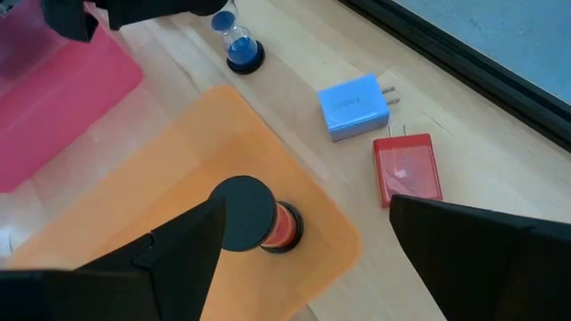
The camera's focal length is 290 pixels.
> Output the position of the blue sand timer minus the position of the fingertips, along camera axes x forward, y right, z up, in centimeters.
(21.1, -5.3, 14.1)
